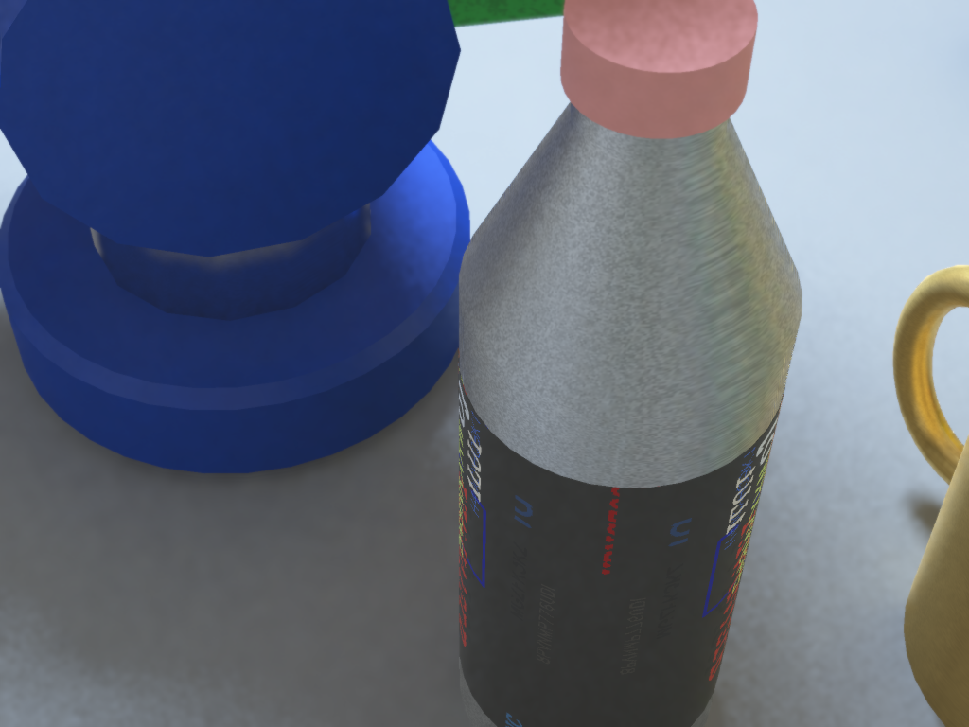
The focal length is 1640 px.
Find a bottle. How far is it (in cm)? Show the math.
Location: (620, 381)
Opposite edges: (459, 363), (789, 363)
Size in pixels = 789 - 459 = 330 px
Physical size ≈ 6.0 cm
Depth = focal length * physical size / size in pixels = 1640 * 6.0 / 330 = 29.8 cm
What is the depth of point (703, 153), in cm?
26.2
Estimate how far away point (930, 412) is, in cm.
42.1
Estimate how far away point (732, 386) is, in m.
0.282
